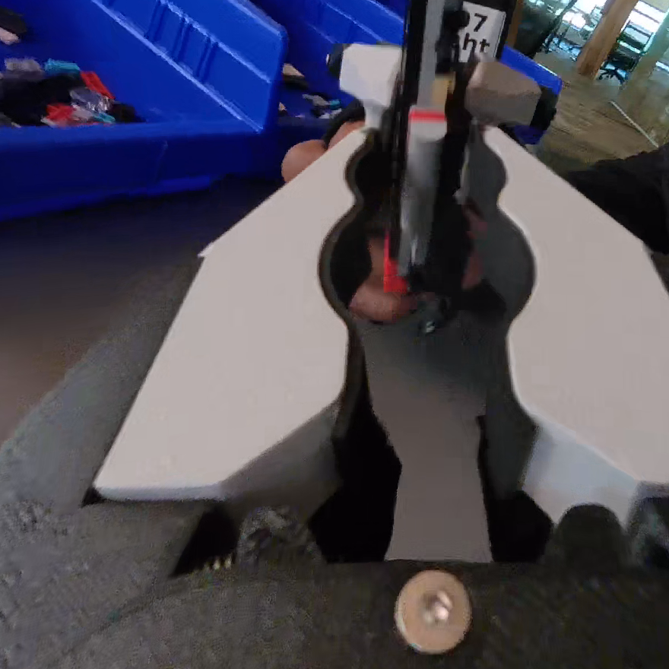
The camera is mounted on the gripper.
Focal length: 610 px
Between the surface at <335, 292> and the surface at <393, 229>, which is further from where the shot was taken?
Answer:
The surface at <393, 229>.
Is the surface at <650, 262> located more distant from the camera compared to the surface at <518, 41>? Reply YES or NO.
Answer:
NO
How far from the surface at <650, 262> is the surface at <393, 229>? Use cm.
Answer:
Roughly 7.1 centimetres in a straight line.
Can you tell me whether the surface at <607, 442> or the surface at <314, 273> is closer to the camera?
Answer:
It looks like the surface at <607, 442> is nearer.
Can you tell how far the surface at <640, 308> is from the camera? Use cm.
Answer:
8.0 centimetres or so.
